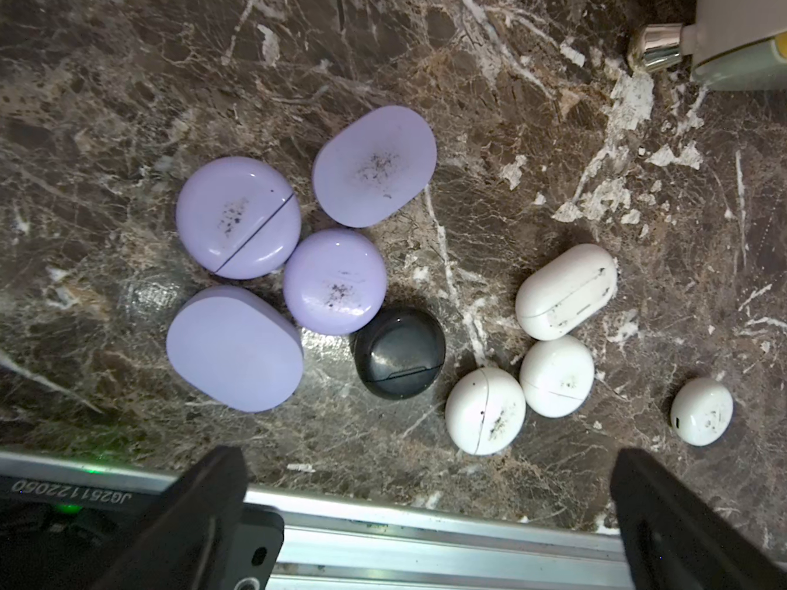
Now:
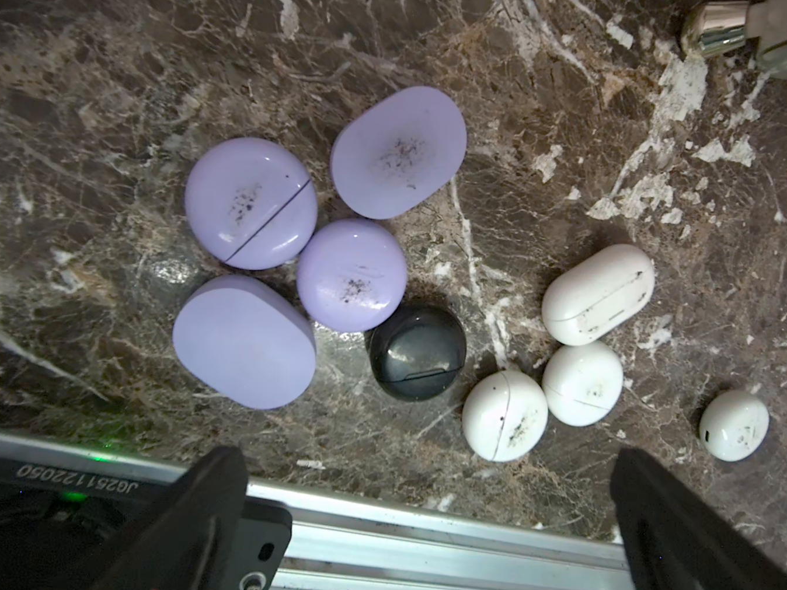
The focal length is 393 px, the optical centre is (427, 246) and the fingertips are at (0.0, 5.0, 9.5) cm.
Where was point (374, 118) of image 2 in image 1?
[351, 135]
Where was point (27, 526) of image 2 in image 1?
[22, 538]
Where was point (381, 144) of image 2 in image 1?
[358, 158]
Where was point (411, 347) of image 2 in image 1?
[393, 347]
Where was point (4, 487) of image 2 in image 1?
out of view
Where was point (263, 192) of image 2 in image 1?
[250, 206]
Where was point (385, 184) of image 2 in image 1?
[363, 195]
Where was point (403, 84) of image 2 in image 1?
[377, 104]
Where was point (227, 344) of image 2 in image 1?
[218, 349]
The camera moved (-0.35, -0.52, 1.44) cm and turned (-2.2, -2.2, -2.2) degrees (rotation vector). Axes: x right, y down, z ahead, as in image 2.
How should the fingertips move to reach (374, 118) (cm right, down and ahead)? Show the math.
In image 1: (351, 135)
Lens distortion: small
Corrected for the turn = (351, 135) rotated by (2.2, 2.2, 2.2) degrees = (370, 117)
Shift in x = 370 - 374 = -4 px, too small to triangulate
Estimated depth ~ 15.2 cm
Right of the camera ~ -2.1 cm
Down from the camera ~ -4.6 cm
From the fingertips = (right, down, depth) - fingertips = (-2.1, -4.6, 15.2) - (0.0, 5.0, 9.5) = (-2.1, -9.6, 5.7) cm
Between the fingers? no
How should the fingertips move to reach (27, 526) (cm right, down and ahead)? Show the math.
In image 1: (22, 538)
Lens distortion: small
Corrected for the turn = (22, 538) rotated by (2.2, 2.2, 2.2) degrees = (52, 491)
Shift in y = 491 - 526 = -35 px
Pixels from centre = 491 - 246 = 245 px
Depth = (focal length * move down - pixels from centre * move ahead) / shift = (393 * (-0.52) - 245 * 1.44) / (-35) = (-204.36 - 352.8) / (-35) = -557.16 / (-35) = 15.9 cm
Right of the camera ~ -16.3 cm
Down from the camera ~ 10.7 cm
From the fingertips = (right, down, depth) - fingertips = (-16.3, 10.7, 15.9) - (0.0, 5.0, 9.5) = (-16.3, 5.7, 6.4) cm
Between the fingers? no
